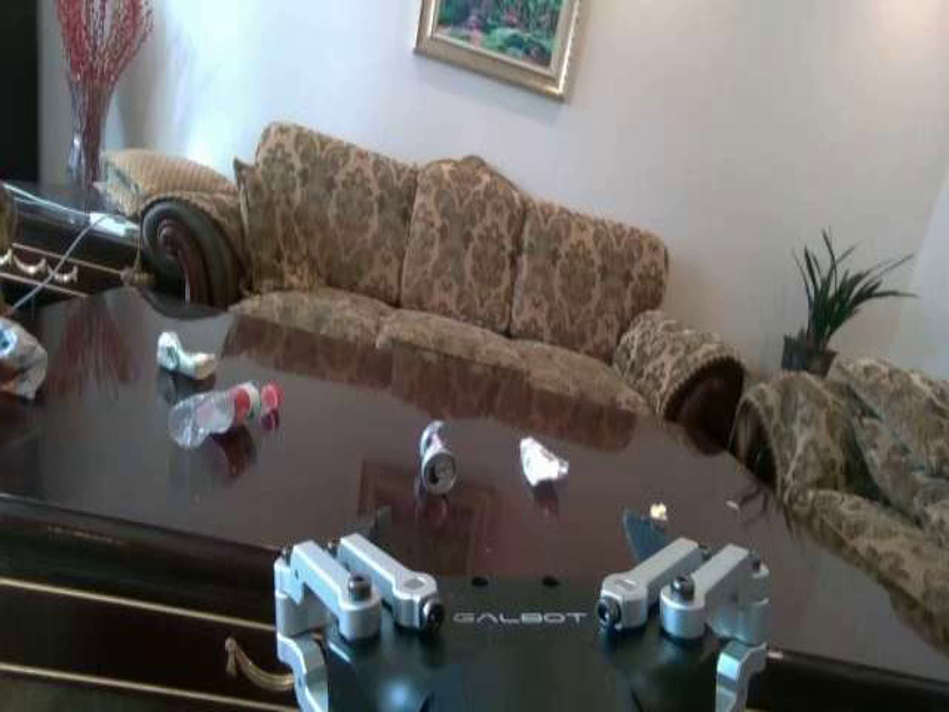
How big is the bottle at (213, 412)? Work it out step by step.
Physical size ≈ 19.4 cm
Endpoints: (169, 433), (274, 385)
Size in the image = √((274 − 169)² + (433 − 385)²) = 115 px
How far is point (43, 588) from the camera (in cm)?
57.4
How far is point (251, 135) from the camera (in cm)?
249.3
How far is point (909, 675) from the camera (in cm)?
67.3
